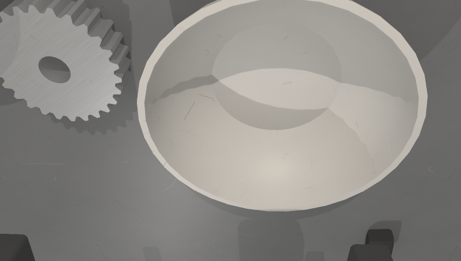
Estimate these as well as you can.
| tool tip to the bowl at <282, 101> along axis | 0.09 metres |
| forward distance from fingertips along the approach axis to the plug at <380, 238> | 0.10 metres |
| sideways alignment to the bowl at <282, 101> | right: 0.04 metres |
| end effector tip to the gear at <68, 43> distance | 0.10 metres |
